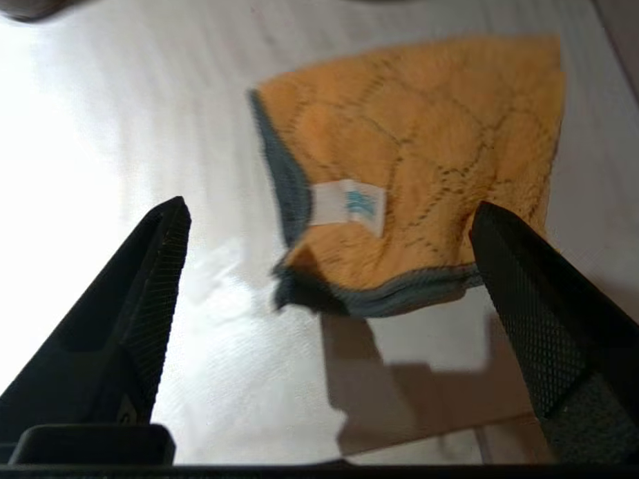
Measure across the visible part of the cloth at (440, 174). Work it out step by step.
Physical span: about 12.7 cm
Endpoints: (276, 195), (552, 160)
Span in the image = sqrt((552 - 276)^2 + (195 - 160)^2) = 278 px
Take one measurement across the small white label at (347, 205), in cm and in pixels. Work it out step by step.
Physical span: about 1.8 cm
Endpoints: (345, 222), (352, 180)
Span in the image = sqrt((352 - 345)^2 + (222 - 180)^2) = 43 px
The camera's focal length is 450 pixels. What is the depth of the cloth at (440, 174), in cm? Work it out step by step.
Depth = focal length * physical span / span in the image = 450 * 12.7 / 278 = 20.6 cm
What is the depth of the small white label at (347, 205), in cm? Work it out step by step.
Depth = focal length * physical span / span in the image = 450 * 1.8 / 43 = 18.8 cm
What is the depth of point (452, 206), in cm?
18.7
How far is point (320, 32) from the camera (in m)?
0.247
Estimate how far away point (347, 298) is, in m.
0.195
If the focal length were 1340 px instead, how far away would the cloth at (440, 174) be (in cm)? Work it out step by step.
Depth = focal length * physical span / span in the image = 1340 * 12.7 / 278 = 61.2 cm
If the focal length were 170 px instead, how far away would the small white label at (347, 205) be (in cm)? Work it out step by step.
Depth = focal length * physical span / span in the image = 170 * 1.8 / 43 = 7.1 cm
